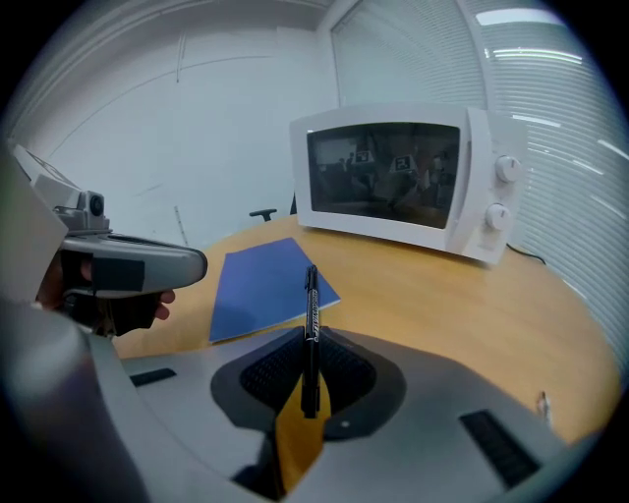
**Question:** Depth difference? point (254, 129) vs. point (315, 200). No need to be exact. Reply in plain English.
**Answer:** The depth gap between point (315, 200) and the farther point (254, 129) is 695 millimeters.

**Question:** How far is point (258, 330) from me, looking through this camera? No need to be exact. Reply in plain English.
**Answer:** From the lens, point (258, 330) is about 139 millimeters away.

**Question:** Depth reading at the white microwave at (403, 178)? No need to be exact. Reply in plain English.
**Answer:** From where the picture was taken, the white microwave at (403, 178) is about 207 millimeters away.

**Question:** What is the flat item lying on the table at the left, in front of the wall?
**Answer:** It is a blue folder or notebook.

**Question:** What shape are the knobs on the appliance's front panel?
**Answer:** The knobs are round.

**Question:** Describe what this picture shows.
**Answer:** A fisheye view from a gripper shows a black marker held between its fingers above a wooden table with a blue folder and a white microwave, while a hand holds another gripper device at the left.

